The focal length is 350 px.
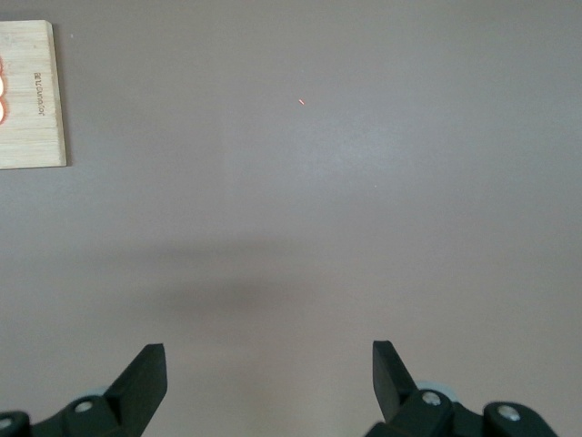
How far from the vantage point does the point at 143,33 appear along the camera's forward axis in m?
0.595

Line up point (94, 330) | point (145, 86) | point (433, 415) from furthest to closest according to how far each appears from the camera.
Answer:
point (94, 330)
point (145, 86)
point (433, 415)

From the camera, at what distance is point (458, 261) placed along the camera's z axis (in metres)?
0.633

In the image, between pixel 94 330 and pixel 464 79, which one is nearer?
pixel 464 79

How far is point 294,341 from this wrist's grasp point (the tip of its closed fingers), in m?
0.510

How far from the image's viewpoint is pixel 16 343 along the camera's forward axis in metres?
0.644

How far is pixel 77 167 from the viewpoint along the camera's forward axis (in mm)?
615

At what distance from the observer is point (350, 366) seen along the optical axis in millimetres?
652

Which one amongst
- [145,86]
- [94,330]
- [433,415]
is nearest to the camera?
[433,415]

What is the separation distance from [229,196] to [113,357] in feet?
1.218

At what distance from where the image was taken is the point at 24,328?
0.641 meters

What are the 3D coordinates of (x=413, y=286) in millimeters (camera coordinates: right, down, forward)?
(218, 120, 637)

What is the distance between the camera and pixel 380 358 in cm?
14.0

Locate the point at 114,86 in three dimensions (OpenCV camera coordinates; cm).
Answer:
(-30.9, -23.0, 60.3)

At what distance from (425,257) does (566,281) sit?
267 millimetres

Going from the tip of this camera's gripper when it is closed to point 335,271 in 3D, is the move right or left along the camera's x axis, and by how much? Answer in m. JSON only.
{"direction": "right", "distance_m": 0.086}

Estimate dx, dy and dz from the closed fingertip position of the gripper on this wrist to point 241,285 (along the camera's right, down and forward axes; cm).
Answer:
(-8.3, 5.8, 47.2)

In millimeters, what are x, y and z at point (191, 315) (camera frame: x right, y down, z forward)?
(-186, 174, 641)

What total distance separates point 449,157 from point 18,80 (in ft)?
2.428

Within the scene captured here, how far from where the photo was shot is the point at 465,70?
23.71 inches

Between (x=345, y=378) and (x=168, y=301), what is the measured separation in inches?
13.98

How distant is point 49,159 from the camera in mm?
595

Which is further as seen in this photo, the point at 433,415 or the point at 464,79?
the point at 464,79

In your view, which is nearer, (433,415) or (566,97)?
(433,415)

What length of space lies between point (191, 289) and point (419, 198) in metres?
0.440

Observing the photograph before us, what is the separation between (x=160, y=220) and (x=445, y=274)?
1.708ft

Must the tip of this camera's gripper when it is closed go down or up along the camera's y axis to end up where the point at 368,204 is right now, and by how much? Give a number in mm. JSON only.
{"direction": "up", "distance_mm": 87}
